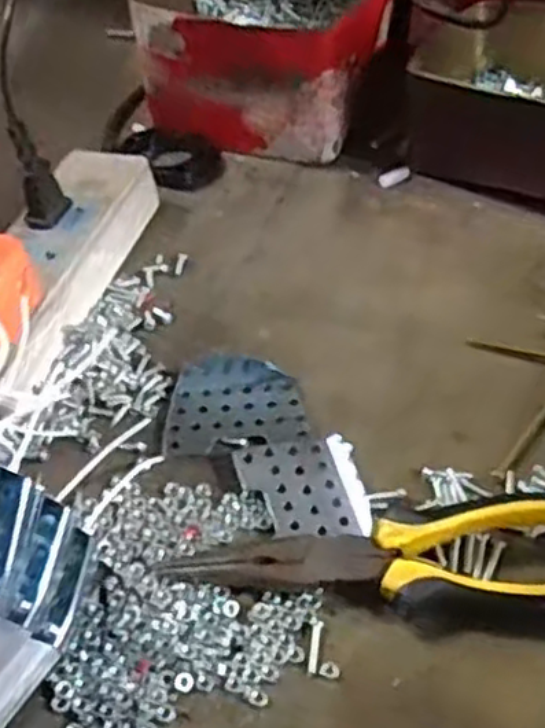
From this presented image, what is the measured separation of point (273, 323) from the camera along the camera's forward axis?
0.48 m

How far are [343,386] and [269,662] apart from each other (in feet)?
0.51

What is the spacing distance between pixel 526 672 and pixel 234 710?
0.12 m

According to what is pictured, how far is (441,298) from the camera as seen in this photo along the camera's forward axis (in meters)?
0.48

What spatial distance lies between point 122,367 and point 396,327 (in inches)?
5.69

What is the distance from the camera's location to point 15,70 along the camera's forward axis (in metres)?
0.69

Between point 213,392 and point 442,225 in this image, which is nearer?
point 213,392

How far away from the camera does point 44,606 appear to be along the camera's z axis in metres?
0.32

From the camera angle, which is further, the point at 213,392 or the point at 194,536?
the point at 213,392

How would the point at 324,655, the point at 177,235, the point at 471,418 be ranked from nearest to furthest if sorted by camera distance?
the point at 324,655, the point at 471,418, the point at 177,235

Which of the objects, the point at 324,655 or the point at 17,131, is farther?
the point at 17,131

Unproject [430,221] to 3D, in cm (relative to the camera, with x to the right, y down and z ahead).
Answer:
(9.4, -8.3, 52.8)

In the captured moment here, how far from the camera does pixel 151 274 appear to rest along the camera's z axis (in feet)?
1.64

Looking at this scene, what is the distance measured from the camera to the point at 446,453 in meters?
0.41

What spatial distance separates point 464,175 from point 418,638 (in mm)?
317

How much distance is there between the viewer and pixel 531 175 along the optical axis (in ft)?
1.78

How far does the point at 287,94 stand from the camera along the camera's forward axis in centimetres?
53.6

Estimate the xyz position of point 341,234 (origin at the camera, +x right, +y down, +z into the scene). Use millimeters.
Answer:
(40, -75, 523)

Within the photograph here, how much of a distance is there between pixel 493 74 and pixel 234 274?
23.9 cm

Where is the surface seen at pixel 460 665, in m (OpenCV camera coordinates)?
(0.075, 0.119, 0.336)

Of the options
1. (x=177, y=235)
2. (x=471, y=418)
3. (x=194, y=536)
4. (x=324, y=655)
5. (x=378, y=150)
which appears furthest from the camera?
(x=378, y=150)

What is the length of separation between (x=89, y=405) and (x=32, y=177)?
0.12 metres

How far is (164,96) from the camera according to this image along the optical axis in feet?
1.87
